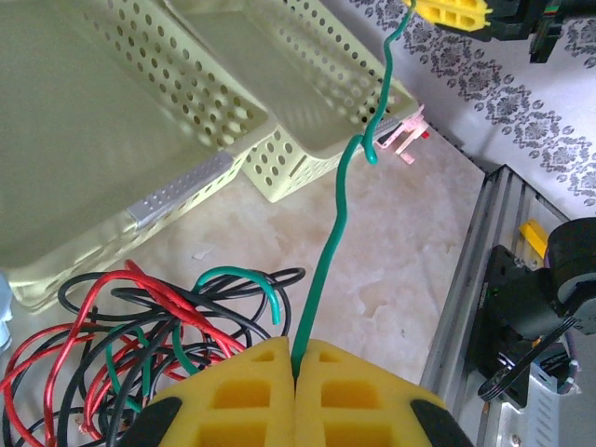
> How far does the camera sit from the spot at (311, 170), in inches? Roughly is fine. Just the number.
13
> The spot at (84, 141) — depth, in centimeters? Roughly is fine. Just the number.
29
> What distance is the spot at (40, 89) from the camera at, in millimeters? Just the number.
301
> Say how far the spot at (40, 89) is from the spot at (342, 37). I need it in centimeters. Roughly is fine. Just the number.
34
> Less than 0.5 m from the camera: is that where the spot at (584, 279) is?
yes
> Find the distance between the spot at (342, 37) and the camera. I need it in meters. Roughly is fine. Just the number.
0.46
